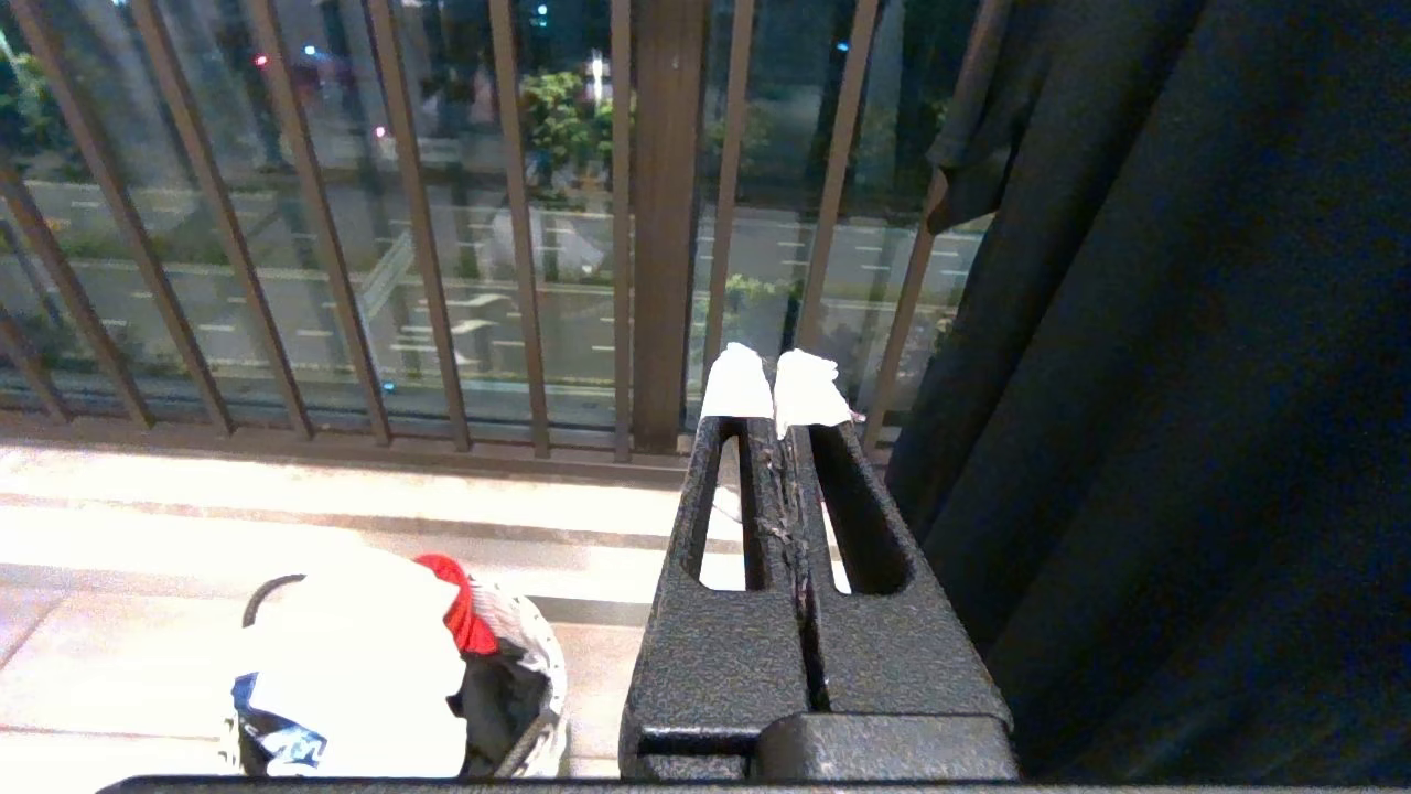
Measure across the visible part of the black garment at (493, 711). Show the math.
True span ≈ 9.9 cm
Endpoints: (450, 698), (531, 722)
Span in pixels = √((531 − 450)² + (722 − 698)²) = 84 px
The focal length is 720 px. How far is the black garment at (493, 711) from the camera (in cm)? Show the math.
Depth = focal length × true span ÷ span in pixels = 720 × 9.9 ÷ 84 = 84.9 cm
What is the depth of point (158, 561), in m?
1.269
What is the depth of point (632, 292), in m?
0.981
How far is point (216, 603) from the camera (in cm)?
130.8
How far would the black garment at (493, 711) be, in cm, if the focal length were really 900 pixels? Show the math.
Depth = focal length × true span ÷ span in pixels = 900 × 9.9 ÷ 84 = 106.1 cm
